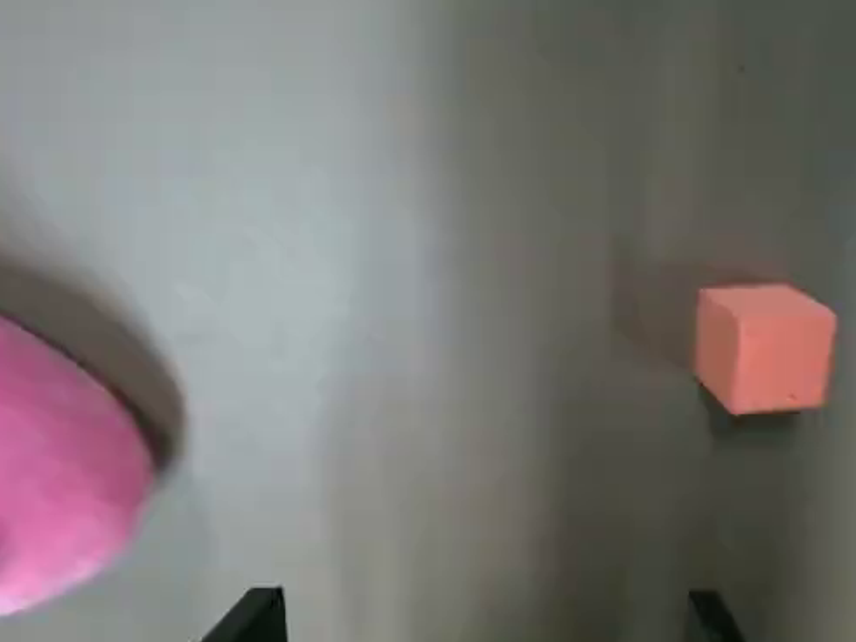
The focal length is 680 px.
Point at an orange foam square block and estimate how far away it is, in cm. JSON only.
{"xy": [762, 336], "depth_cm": 39.2}
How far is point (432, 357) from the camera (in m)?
0.44
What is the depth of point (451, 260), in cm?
41.2
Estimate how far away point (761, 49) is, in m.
0.38
